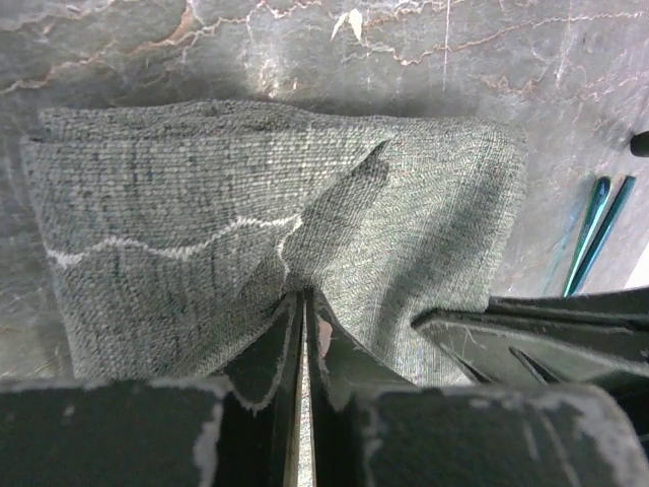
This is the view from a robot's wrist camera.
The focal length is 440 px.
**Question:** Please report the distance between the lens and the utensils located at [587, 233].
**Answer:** 34.8 centimetres.

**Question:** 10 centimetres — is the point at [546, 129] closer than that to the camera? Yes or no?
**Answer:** No.

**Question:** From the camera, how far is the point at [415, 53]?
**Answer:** It's about 14.8 centimetres away.

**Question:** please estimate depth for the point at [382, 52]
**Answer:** Estimated at 13.8 centimetres.

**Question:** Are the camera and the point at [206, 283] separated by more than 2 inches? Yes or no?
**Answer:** Yes.

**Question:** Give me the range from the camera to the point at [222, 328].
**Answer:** It's roughly 12.7 centimetres from the lens.

